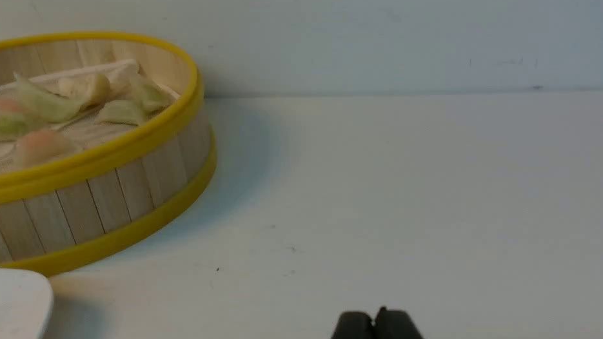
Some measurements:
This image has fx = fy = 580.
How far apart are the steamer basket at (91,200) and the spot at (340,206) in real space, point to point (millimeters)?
161
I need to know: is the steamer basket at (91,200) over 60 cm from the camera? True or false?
false
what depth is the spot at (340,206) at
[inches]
16.3
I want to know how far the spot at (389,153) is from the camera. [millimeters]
473
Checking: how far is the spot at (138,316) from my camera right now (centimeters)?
33.9
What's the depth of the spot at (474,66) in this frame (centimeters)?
54.7
